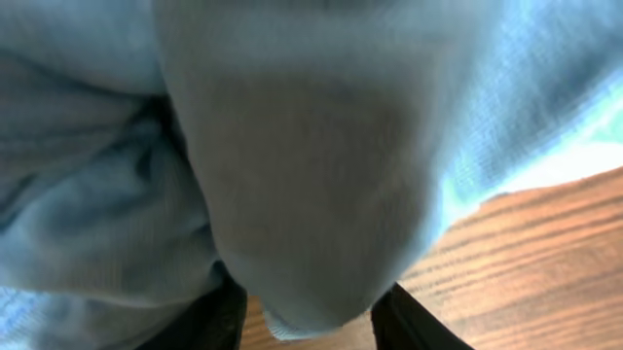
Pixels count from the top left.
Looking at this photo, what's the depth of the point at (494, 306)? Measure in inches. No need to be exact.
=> ~4 in
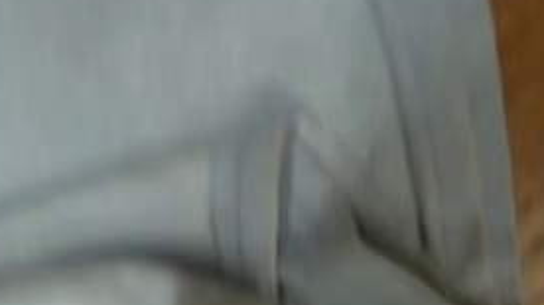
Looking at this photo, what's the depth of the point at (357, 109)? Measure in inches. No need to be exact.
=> ~6 in
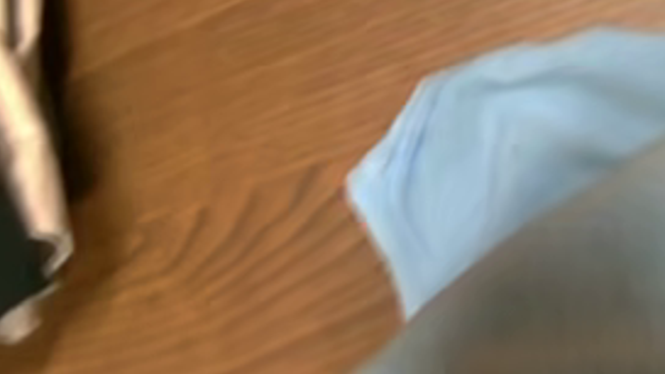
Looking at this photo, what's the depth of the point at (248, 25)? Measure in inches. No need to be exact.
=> ~15 in
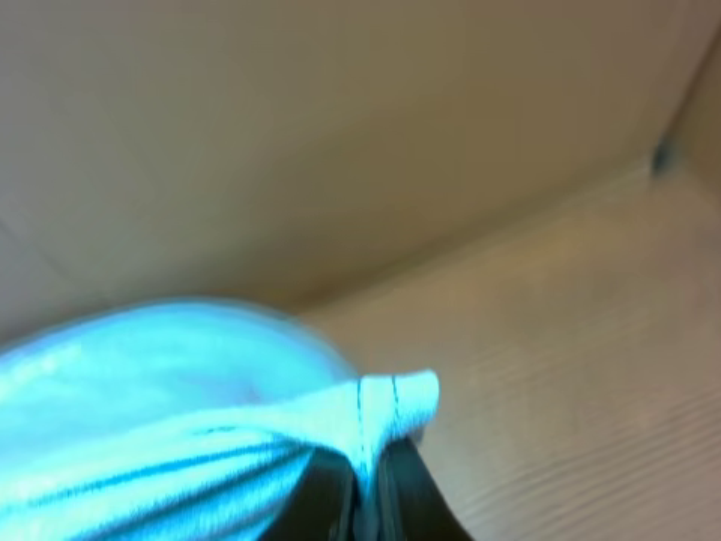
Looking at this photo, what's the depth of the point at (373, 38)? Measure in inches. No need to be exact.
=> ~14 in
